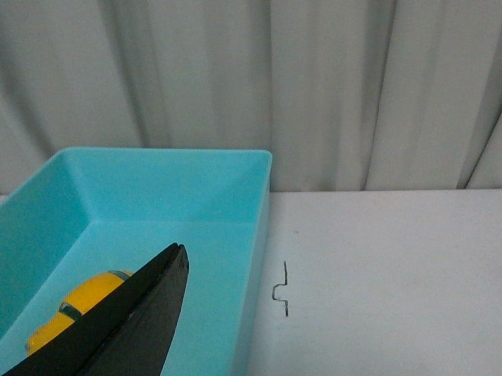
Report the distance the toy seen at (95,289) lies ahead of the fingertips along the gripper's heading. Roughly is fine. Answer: Around 7 in forward.
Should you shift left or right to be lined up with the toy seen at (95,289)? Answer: Hmm, left.
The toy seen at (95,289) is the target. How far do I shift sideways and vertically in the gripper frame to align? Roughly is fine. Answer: Move the gripper 8 in left and 8 in down.
